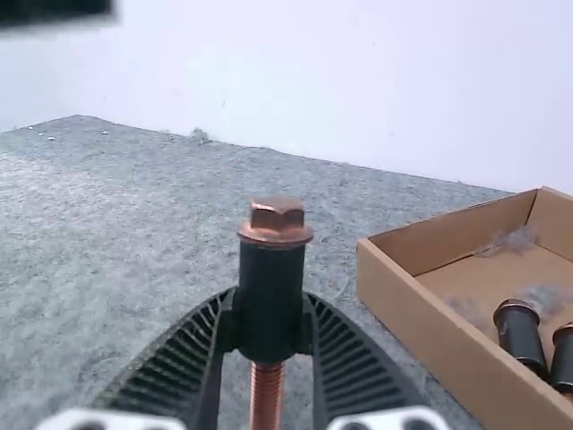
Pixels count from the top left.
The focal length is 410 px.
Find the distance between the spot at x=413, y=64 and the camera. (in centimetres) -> Approximately 37.8 centimetres.
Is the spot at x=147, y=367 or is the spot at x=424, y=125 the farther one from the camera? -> The spot at x=424, y=125 is farther.
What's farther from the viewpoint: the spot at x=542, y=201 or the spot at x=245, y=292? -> The spot at x=542, y=201, by depth.
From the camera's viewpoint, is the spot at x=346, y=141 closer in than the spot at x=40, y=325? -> no
